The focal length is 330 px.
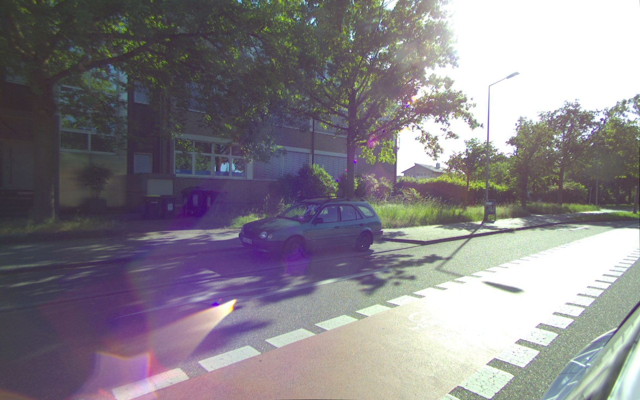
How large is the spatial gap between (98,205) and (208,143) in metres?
8.29

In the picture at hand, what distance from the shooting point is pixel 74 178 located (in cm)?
1570

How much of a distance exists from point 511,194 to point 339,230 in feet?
113

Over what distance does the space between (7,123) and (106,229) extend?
8569 mm

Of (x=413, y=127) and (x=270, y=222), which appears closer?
(x=270, y=222)

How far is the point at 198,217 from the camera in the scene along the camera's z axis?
14214mm

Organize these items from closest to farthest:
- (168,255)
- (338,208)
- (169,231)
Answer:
(168,255), (338,208), (169,231)

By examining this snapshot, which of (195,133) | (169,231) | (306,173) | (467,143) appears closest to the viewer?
(169,231)

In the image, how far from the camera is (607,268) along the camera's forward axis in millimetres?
7071

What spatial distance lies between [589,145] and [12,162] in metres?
48.9

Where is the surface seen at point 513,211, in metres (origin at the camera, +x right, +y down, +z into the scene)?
(14.28, 1.06, 23.86)

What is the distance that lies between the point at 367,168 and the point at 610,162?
22882mm

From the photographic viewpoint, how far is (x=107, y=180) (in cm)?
1652

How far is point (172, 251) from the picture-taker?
784 cm

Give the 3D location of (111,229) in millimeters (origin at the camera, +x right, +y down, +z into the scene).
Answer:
(-5728, 892, 9297)

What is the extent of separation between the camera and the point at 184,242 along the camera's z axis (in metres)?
8.99

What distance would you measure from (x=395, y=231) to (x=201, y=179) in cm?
1232

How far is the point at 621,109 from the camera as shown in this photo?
31.4 m

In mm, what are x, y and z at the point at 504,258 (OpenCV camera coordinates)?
(4713, 1497, 8247)

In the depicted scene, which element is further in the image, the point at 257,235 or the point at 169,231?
the point at 169,231

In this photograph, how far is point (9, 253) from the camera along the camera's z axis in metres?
6.92

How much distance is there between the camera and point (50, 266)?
629 centimetres

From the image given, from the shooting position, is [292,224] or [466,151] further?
[466,151]
